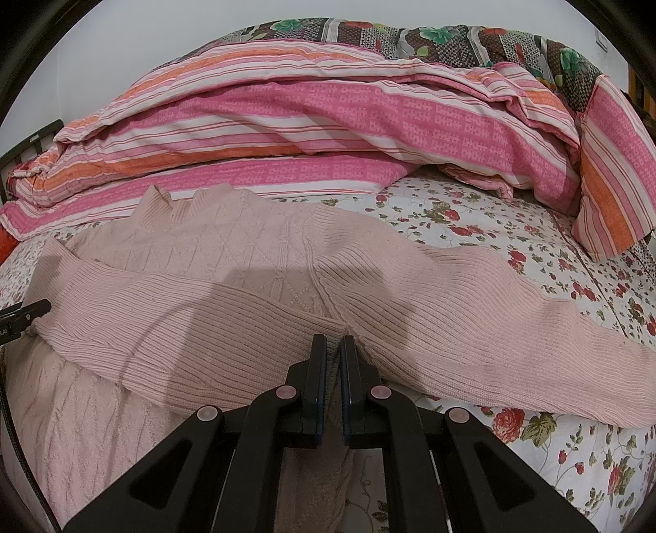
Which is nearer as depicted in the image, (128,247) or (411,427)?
(411,427)

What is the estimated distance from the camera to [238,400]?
97 millimetres

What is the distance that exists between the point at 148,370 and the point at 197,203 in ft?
0.636

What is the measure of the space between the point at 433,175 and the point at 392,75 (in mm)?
162

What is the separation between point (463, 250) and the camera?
0.526ft

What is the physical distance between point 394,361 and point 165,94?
43.1 centimetres

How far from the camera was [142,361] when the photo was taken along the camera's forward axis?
0.104m

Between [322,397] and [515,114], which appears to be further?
[515,114]

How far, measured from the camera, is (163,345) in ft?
0.371

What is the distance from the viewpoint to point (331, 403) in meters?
0.100

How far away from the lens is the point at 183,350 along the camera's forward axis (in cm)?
11.2

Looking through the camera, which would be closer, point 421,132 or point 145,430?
point 145,430

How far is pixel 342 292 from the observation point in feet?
0.497

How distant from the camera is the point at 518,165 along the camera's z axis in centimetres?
26.0

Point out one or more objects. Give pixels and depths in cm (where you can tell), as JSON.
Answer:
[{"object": "wall", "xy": [122, 41]}, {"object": "pink knitted sweater", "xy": [230, 245], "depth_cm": 18.9}]

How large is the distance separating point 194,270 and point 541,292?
0.267m

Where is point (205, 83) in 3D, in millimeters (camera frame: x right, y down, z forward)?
(-173, -266, 232)

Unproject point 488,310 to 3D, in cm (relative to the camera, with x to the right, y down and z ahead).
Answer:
(9.3, 1.8, 13.0)
